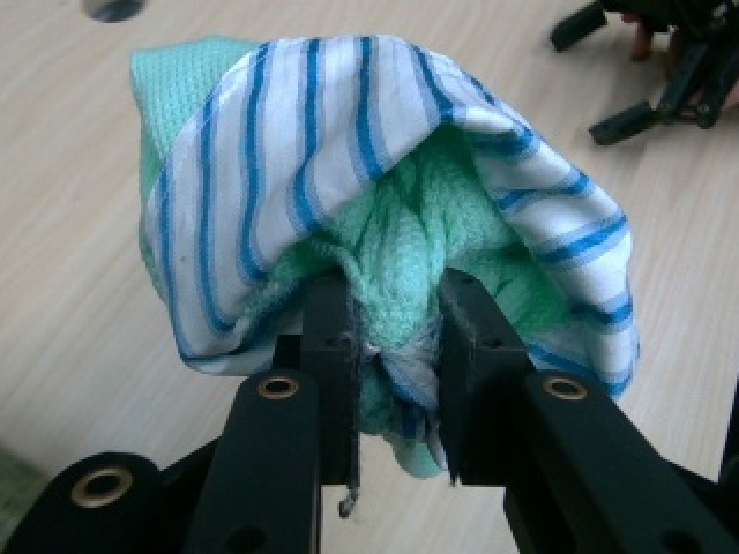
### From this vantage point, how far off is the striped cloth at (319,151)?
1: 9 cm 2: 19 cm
1

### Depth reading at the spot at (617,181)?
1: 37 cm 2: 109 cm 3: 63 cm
1

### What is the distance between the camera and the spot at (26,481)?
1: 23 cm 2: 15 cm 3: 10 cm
1

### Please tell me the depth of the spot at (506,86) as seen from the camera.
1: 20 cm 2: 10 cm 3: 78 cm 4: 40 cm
4

